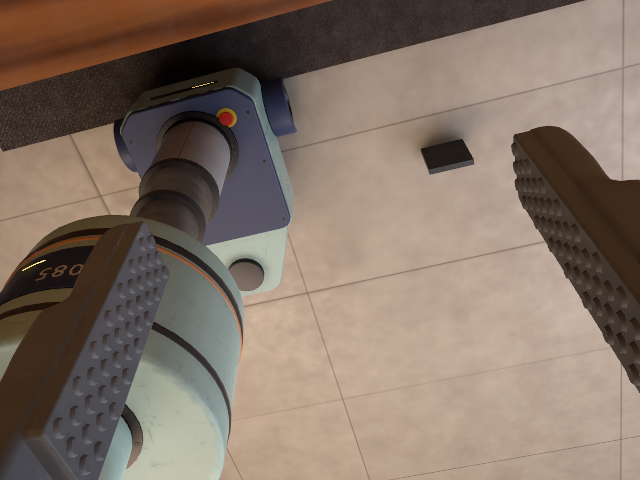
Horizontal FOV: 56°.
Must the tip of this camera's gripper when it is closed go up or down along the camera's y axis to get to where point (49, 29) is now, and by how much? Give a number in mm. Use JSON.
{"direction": "up", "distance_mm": 221}

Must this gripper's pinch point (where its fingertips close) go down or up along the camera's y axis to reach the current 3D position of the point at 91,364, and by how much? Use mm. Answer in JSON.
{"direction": "down", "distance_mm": 28}

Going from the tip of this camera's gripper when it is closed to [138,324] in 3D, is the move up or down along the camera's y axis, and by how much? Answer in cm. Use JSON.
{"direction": "down", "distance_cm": 2.4}

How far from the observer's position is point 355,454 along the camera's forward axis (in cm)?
239.9

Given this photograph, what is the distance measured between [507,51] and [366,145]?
44.3cm

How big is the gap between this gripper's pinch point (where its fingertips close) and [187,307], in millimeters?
637

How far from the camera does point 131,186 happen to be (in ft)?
5.823

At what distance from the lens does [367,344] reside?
2.103 meters

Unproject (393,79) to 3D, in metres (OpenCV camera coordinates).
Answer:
(0.196, -0.429, 1.621)

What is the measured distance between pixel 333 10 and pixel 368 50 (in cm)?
13.5

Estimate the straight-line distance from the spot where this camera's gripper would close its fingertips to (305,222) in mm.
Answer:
1713

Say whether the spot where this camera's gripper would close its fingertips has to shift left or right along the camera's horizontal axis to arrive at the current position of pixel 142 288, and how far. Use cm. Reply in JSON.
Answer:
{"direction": "left", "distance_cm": 3.9}

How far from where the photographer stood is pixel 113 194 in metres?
1.788

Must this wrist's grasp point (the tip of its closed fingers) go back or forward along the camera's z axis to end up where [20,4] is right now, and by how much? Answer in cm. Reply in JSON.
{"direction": "forward", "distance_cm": 50.9}

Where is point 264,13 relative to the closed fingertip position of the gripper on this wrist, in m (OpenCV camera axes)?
(-0.062, -0.236, 0.517)

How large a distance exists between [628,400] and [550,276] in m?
0.696

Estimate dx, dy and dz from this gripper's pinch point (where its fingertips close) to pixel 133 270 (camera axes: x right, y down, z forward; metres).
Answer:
(-0.040, 0.013, -0.012)

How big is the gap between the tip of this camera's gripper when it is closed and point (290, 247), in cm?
176.0

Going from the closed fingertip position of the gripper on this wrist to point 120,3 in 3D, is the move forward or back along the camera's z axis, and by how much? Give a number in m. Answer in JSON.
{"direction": "forward", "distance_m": 0.510}

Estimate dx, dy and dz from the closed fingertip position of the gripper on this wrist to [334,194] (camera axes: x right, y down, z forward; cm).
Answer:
(4.1, -12.8, 166.3)
